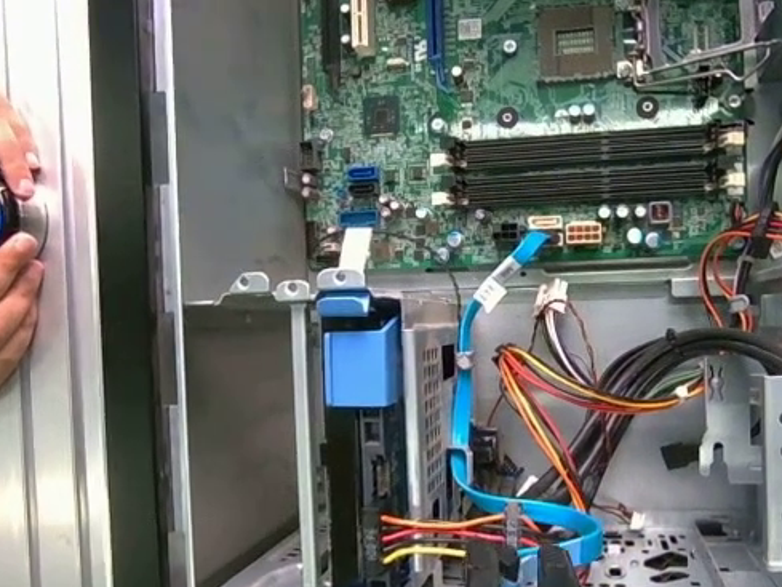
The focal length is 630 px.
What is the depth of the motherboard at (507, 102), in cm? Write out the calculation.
Physical span ≈ 24.1 cm
Edge pixels: (304, 102), (744, 102)
Apparent span = 744 - 304 = 440 px
Distance = focal length · physical span / apparent span = 630 · 24.1 / 440 = 34.5 cm
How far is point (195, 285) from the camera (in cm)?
27.1
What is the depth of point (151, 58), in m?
0.216
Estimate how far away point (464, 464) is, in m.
0.283
